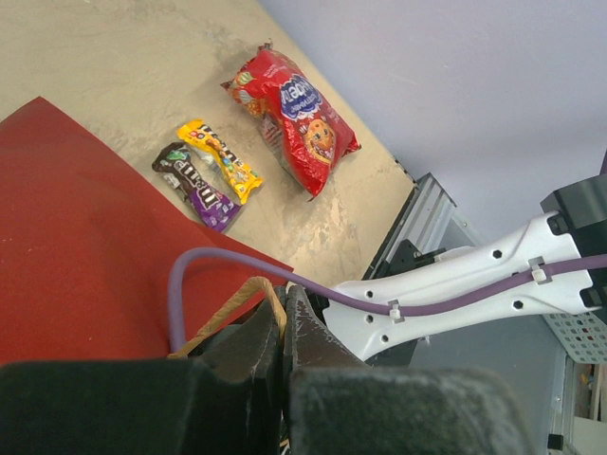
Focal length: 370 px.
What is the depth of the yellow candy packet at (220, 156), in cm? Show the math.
Physical size ≈ 12.3 cm
Edges: (188, 122), (251, 190)
Apparent size = √((251 - 188)² + (190 - 122)²) = 93 px
Distance = focal length · physical size / apparent size = 370 · 12.3 / 93 = 48.9 cm
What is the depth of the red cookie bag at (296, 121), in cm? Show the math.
Physical size ≈ 18.9 cm
Edges: (246, 63), (334, 166)
Apparent size = √((334 - 246)² + (166 - 63)²) = 135 px
Distance = focal length · physical size / apparent size = 370 · 18.9 / 135 = 51.8 cm
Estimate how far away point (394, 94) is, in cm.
72.0
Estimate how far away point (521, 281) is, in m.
0.23
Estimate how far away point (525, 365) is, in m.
0.77
